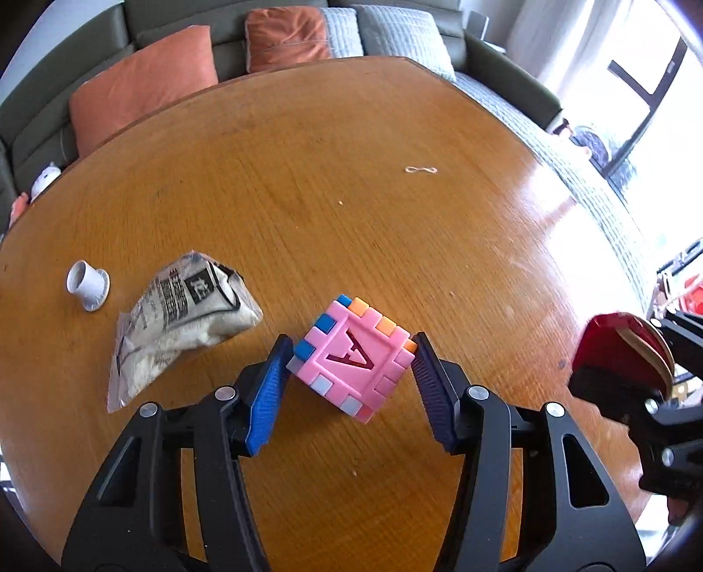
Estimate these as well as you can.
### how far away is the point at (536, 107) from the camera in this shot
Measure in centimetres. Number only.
81.3

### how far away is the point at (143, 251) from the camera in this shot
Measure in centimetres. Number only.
14.8

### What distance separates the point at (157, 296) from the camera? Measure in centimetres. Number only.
11.0

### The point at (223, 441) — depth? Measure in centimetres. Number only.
5.4

